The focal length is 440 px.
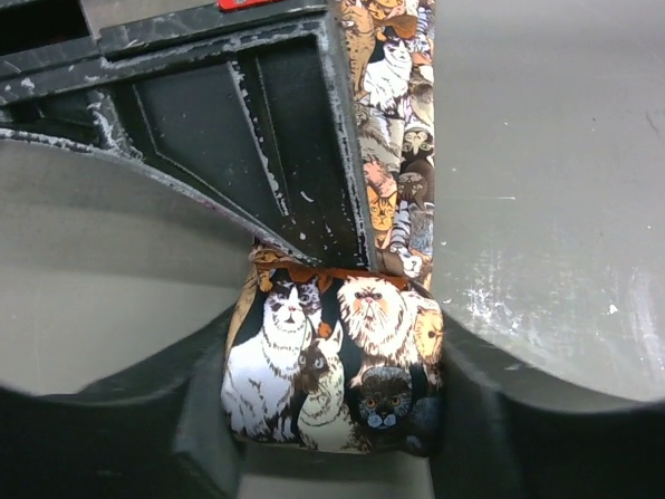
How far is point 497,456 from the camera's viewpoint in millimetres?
67

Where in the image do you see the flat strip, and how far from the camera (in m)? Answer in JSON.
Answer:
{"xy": [398, 149], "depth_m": 0.131}

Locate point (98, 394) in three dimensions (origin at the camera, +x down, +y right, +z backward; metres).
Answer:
(0.023, -0.036, -0.067)

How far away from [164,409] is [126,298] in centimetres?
10.1

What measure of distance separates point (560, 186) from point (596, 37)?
0.09m

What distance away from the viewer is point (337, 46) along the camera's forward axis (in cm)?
9.0

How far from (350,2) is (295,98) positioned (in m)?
0.07

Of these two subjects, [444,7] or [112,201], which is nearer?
[112,201]

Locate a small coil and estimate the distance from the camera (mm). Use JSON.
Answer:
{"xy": [331, 366], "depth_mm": 102}

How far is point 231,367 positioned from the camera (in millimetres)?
102

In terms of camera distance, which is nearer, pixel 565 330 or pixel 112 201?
pixel 565 330

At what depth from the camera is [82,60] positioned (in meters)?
0.09

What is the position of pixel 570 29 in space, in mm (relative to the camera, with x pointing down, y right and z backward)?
(-102, 111, -201)

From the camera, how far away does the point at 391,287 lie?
0.11 m

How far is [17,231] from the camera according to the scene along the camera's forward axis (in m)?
0.17

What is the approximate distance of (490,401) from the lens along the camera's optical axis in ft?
0.23

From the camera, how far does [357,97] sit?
0.13 meters

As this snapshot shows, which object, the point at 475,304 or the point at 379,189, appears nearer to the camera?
the point at 379,189

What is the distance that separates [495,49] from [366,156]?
113mm
